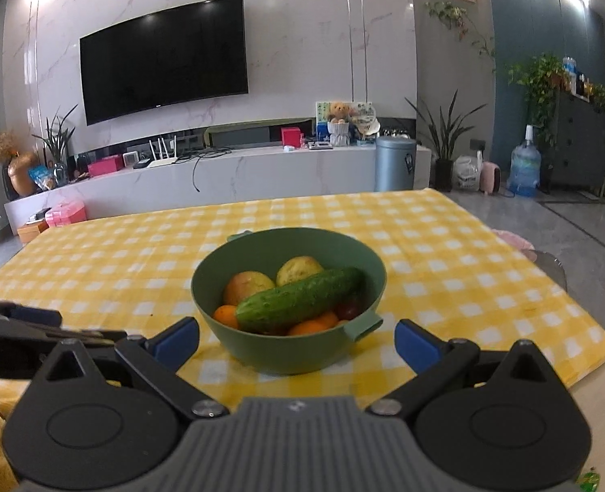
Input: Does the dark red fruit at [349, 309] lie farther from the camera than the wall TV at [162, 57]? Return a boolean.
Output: False
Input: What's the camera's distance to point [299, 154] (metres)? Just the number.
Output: 1.8
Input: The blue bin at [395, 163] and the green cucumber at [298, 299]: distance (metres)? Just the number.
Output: 1.6
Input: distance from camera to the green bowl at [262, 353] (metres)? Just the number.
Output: 0.2
